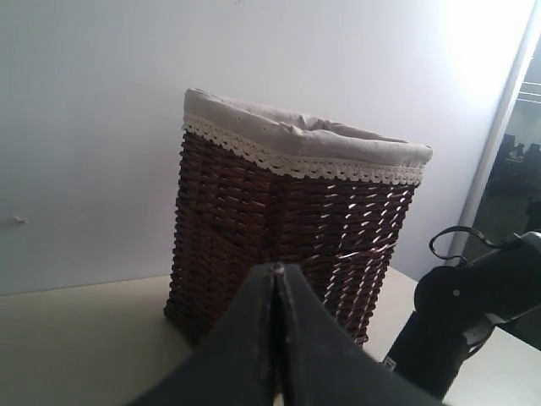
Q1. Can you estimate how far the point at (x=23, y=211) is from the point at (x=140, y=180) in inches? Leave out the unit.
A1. 6.9

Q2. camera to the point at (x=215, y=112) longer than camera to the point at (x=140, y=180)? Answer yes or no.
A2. No.

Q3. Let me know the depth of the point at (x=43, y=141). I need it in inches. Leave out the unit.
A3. 24.0

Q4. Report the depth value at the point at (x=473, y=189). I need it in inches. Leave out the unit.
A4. 57.1

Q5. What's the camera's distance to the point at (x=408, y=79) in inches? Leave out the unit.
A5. 41.0

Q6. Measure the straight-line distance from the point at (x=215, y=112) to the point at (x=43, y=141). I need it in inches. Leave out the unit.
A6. 10.8

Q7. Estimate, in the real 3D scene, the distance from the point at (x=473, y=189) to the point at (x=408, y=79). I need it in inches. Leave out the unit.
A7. 24.0

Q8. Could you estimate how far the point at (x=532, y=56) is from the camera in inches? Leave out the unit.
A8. 51.5

